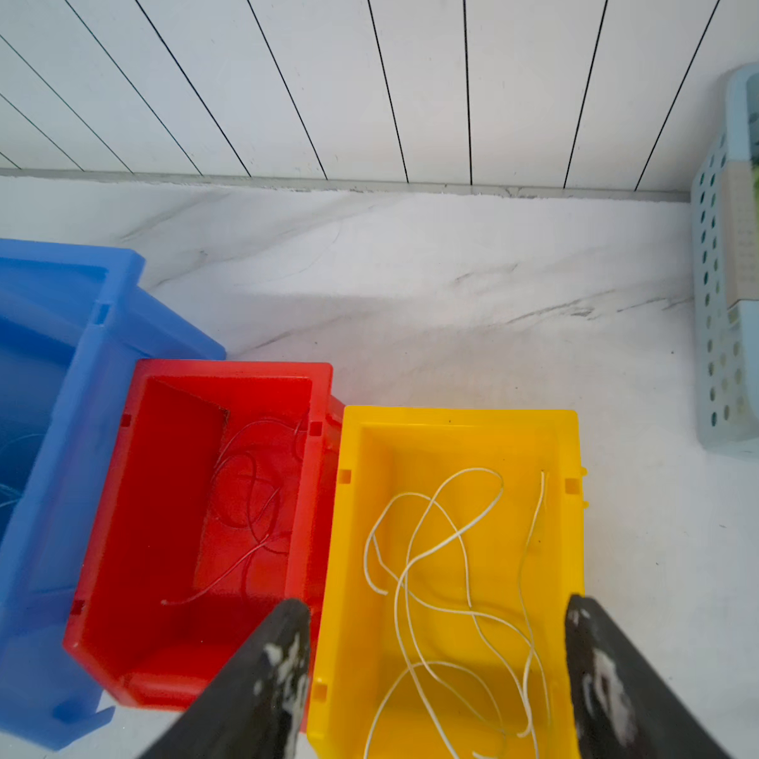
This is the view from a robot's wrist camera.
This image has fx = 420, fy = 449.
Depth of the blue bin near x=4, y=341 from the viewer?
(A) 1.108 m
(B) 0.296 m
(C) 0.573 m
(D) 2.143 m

B

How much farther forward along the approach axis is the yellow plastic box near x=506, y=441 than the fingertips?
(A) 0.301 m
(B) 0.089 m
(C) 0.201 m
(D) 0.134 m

D

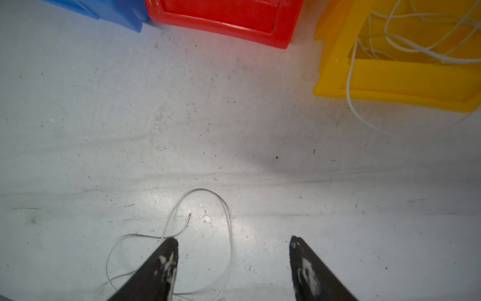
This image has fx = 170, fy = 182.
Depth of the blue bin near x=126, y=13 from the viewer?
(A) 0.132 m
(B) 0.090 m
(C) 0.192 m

A

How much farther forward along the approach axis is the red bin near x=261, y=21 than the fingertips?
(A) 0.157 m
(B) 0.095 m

B

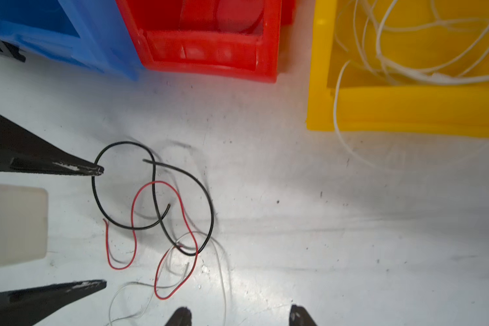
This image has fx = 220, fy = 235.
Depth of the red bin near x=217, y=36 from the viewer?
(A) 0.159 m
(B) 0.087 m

A

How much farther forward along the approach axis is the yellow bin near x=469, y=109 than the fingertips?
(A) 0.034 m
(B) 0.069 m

B

